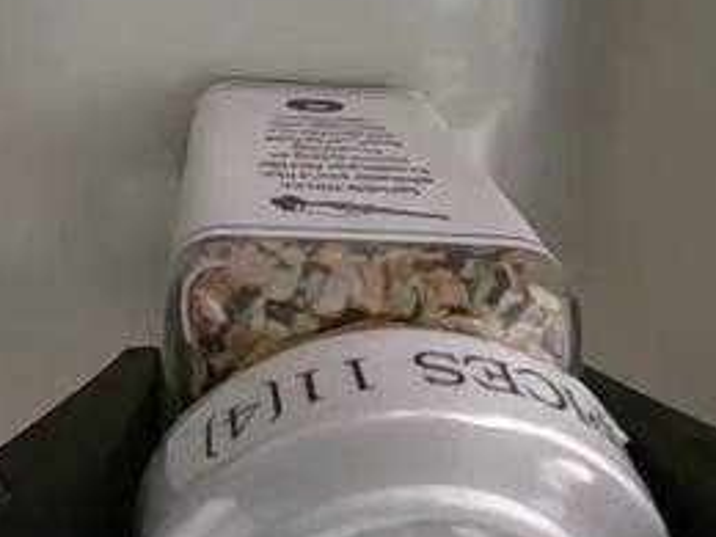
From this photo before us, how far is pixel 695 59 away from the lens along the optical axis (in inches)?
7.04

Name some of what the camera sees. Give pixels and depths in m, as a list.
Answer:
- silver-lidded spice jar [373, 397]: 0.072 m

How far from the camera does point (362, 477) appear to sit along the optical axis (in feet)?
0.23

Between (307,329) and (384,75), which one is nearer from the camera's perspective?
(307,329)

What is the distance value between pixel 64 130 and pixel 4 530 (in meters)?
0.11

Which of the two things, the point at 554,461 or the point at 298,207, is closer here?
the point at 554,461

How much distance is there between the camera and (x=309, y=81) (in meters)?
0.16

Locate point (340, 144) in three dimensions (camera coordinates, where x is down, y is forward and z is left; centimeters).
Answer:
(-1.8, 12.6, 0.3)

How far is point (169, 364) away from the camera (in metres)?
0.09

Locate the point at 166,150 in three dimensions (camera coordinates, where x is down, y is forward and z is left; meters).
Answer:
(-0.022, 0.164, 0.036)

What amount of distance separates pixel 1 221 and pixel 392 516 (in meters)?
0.12

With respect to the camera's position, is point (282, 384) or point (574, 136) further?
point (574, 136)

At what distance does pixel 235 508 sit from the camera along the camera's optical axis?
70mm

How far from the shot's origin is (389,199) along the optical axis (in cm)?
10.8

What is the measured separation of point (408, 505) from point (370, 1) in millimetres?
111

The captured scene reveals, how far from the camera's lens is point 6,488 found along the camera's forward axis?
0.223ft

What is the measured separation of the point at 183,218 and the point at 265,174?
15mm

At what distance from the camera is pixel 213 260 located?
0.300 feet
